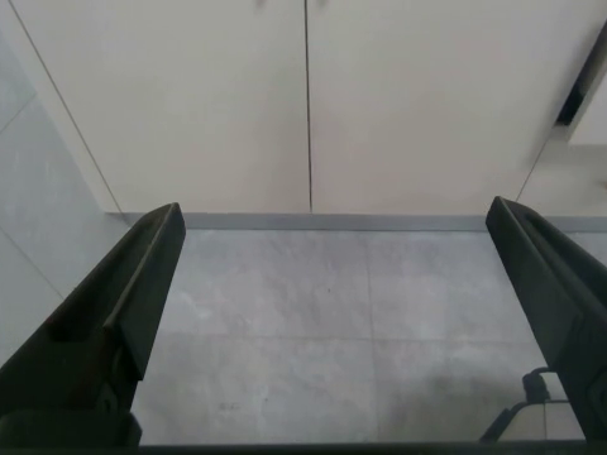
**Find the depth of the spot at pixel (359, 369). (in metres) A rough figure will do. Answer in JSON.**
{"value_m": 0.77}

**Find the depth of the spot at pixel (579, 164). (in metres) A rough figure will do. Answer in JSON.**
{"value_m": 0.76}

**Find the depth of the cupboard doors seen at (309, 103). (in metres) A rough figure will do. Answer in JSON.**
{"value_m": 0.68}

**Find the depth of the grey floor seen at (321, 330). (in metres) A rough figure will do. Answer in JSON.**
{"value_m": 0.83}

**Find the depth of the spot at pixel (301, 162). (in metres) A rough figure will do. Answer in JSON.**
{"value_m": 0.77}

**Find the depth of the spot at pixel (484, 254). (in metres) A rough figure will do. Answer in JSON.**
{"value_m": 0.94}

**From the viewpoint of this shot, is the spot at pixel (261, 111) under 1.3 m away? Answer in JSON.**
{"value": true}

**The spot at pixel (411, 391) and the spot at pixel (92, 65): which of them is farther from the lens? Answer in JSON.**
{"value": "spot at pixel (411, 391)"}

